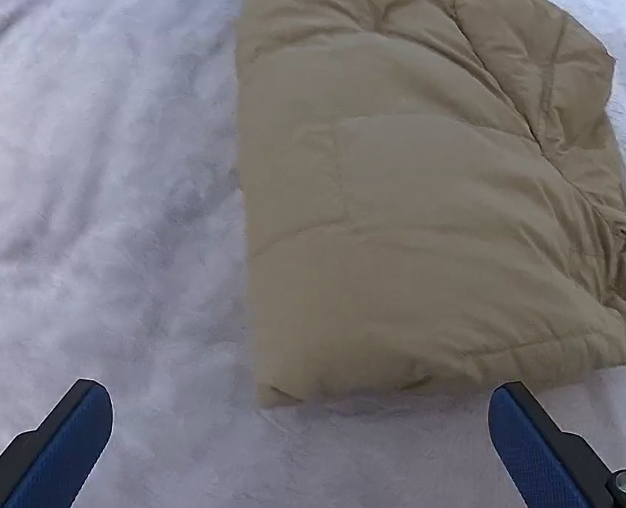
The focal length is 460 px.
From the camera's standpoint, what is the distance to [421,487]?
283 millimetres

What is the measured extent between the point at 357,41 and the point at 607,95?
0.646 feet

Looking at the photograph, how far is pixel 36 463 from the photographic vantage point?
2.80 inches

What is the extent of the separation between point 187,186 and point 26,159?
0.158 m

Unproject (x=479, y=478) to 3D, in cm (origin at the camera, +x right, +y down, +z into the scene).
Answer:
(12.2, 16.3, 28.8)

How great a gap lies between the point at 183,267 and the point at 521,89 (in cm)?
27.1

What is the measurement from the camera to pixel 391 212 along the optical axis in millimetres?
232

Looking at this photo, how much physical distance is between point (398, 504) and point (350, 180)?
21.8 cm

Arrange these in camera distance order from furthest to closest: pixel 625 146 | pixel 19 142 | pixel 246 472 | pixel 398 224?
pixel 625 146 → pixel 19 142 → pixel 246 472 → pixel 398 224

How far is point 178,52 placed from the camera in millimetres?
388

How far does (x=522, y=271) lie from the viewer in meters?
0.234

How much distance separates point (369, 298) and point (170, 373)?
0.513 feet

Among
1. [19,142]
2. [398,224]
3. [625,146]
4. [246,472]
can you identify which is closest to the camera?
[398,224]

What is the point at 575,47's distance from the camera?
10.79 inches

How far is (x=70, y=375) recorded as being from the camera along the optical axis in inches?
11.38

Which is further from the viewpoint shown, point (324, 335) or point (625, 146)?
point (625, 146)

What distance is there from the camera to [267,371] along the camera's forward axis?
0.818 feet

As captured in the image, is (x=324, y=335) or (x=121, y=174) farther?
(x=121, y=174)

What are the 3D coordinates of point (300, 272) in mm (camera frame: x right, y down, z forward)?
(-7, 9, 239)

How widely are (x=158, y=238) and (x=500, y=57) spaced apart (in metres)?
0.281

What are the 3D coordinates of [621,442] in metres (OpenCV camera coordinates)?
(0.267, 0.163, 0.306)

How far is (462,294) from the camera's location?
224mm

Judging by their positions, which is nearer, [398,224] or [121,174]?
[398,224]
